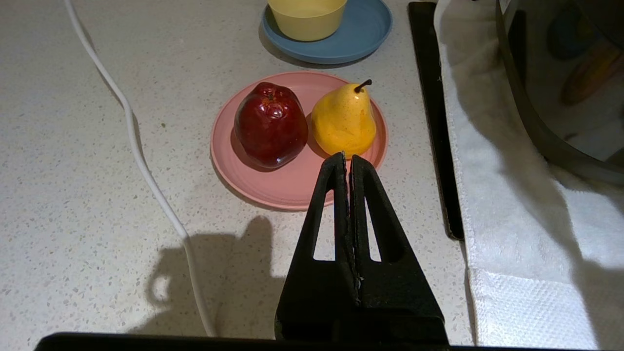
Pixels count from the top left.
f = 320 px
Q1. Tell me the distance from the camera to the white towel.
A: 0.320 m
B: 1.457 m
C: 0.683 m
D: 3.110 m
A1. A

Q2. The red apple less wide than 0.1 m?
A: Yes
B: No
A2. A

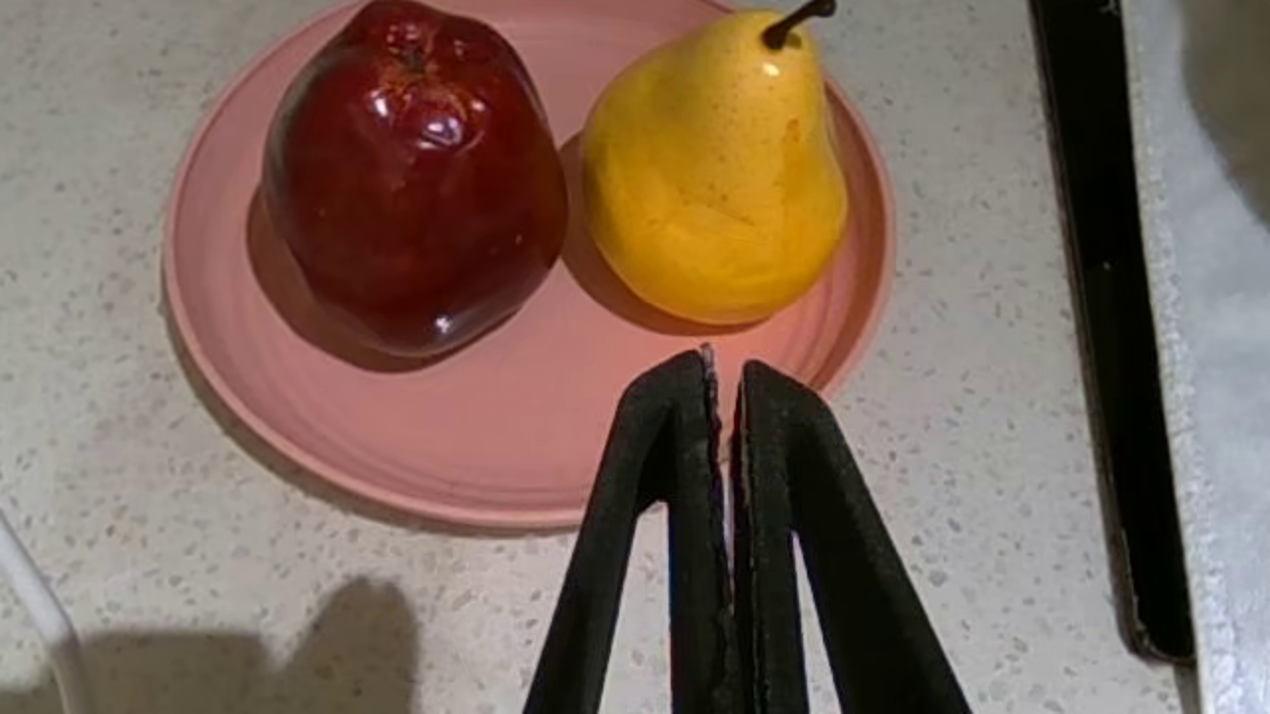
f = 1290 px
Q3. Tell me the distance from the camera to the yellow pear.
A: 0.304 m
B: 0.168 m
C: 0.548 m
A3. A

Q4. The yellow pear less wide than 0.1 m?
A: No
B: Yes
A4. B

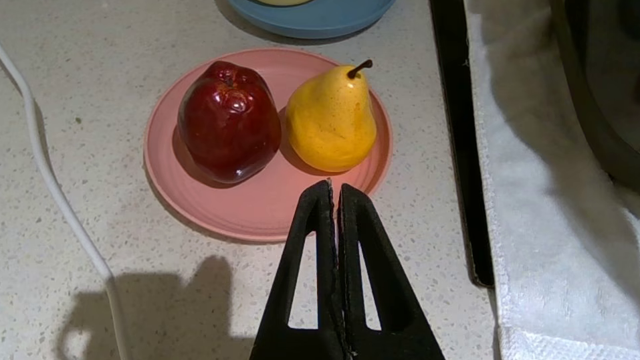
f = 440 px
Q5. Tell me the distance from the camera to the red apple.
A: 0.407 m
B: 0.204 m
C: 0.288 m
A5. C

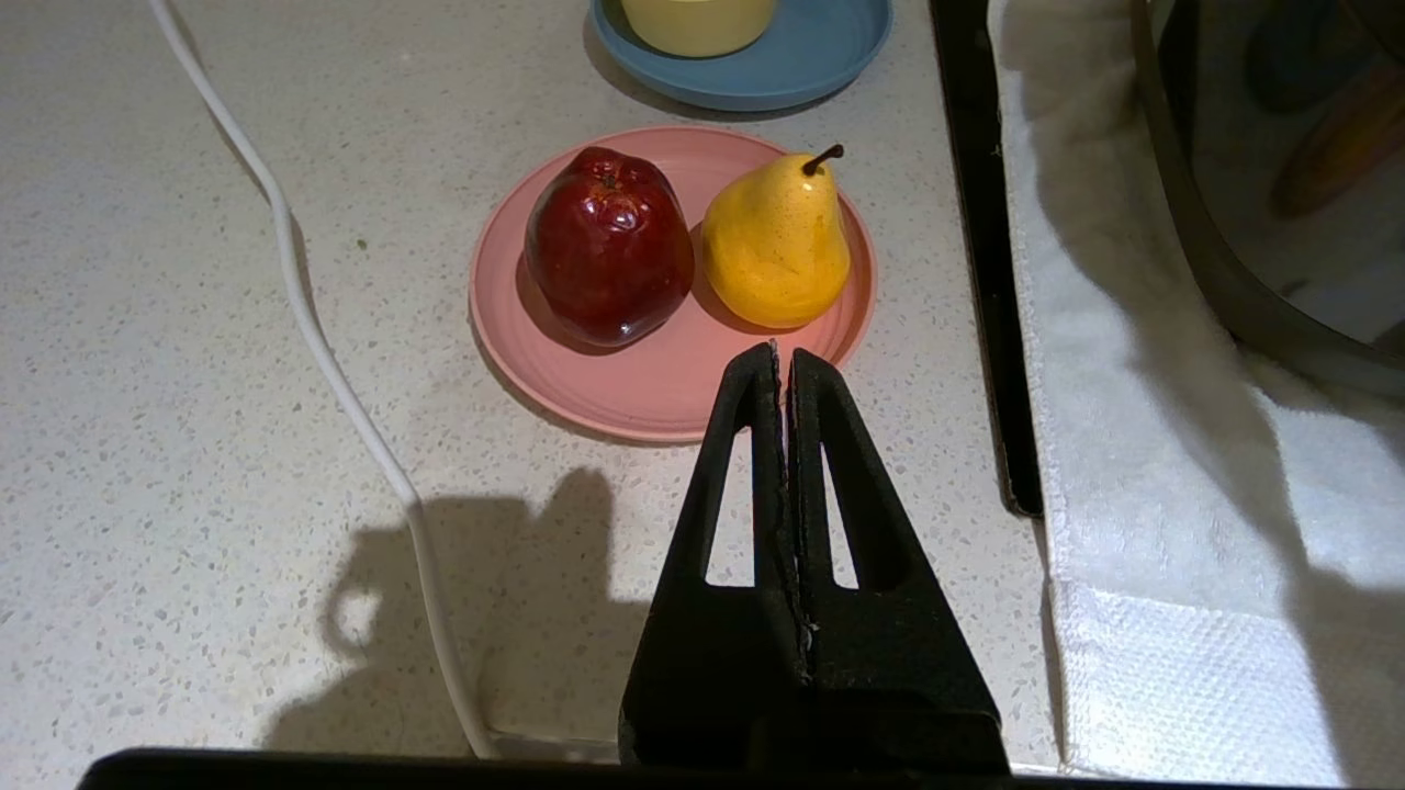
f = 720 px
Q6. Tell me the distance from the camera to the white cloth.
A: 0.319 m
B: 0.165 m
A6. A

